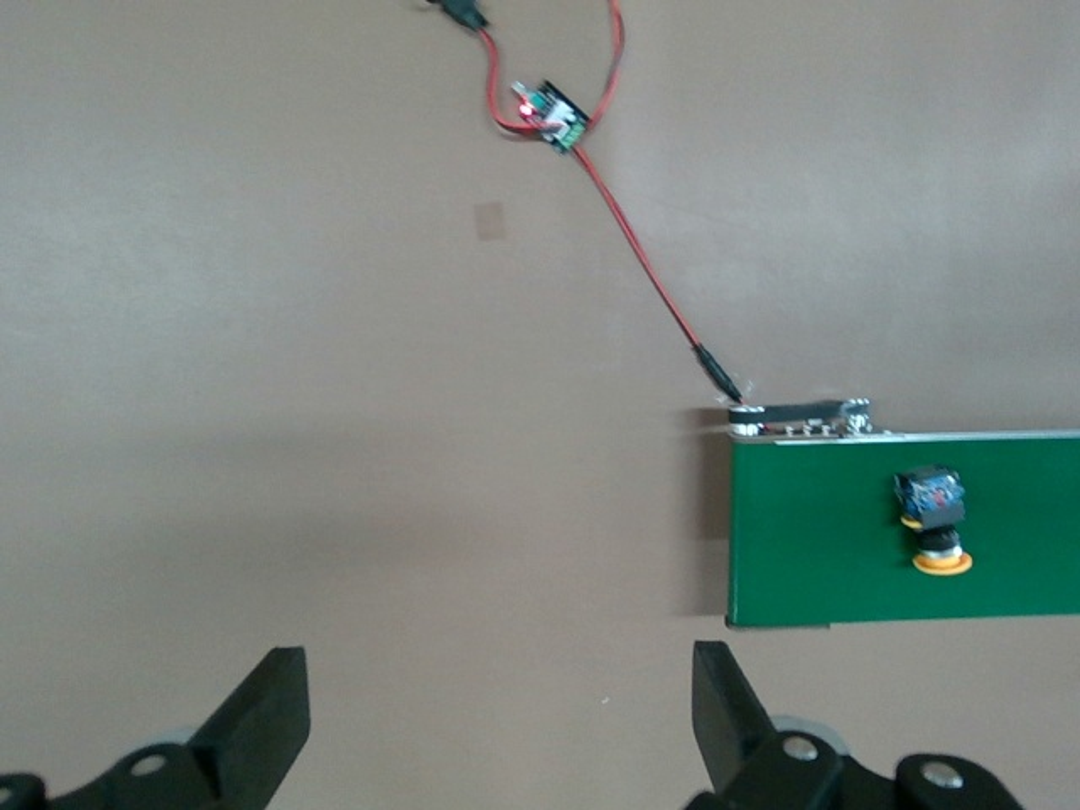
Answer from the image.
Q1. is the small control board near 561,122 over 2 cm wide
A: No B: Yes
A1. B

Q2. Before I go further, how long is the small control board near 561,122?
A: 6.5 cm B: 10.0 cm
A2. A

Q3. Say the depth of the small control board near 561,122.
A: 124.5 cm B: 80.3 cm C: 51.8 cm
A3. C

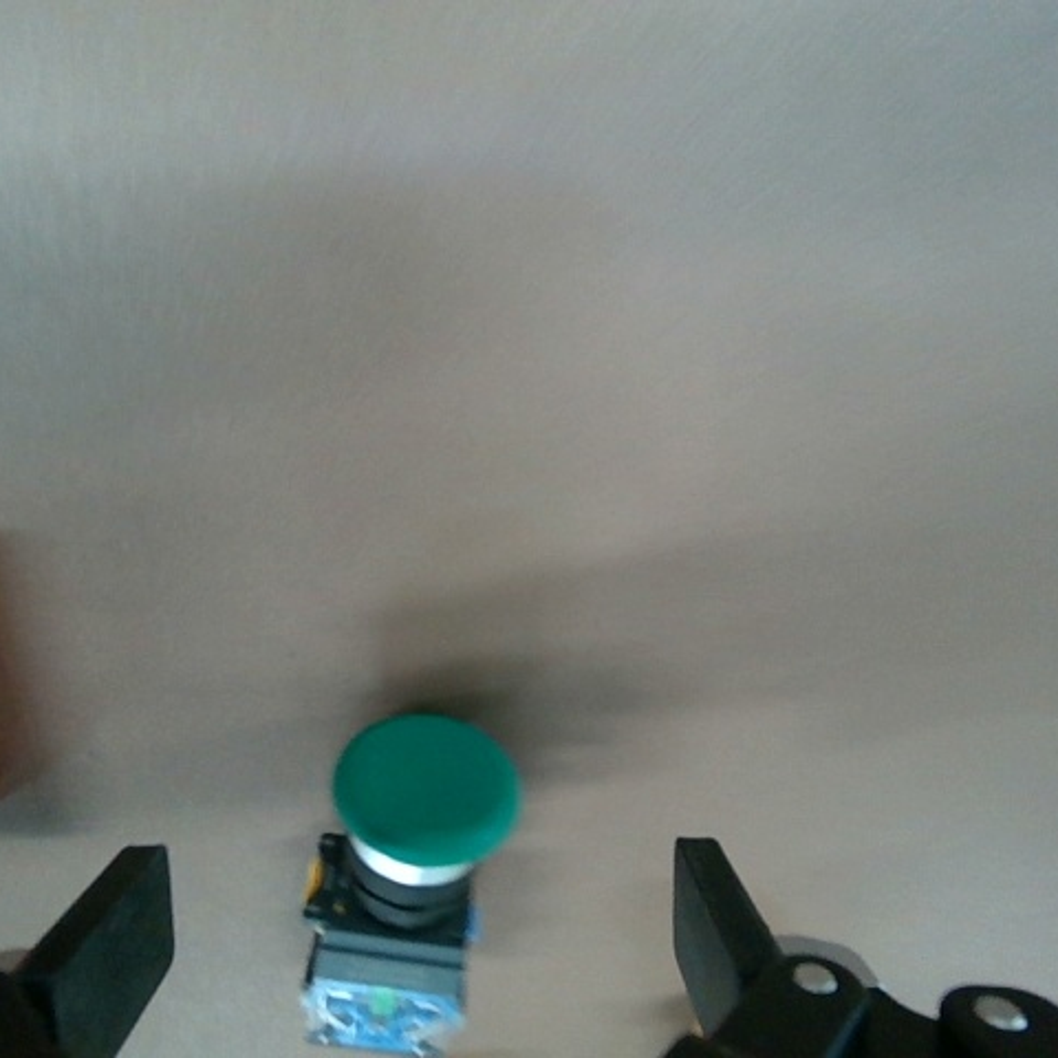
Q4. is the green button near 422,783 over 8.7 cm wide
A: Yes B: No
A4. B

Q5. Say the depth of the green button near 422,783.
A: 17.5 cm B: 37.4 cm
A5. A

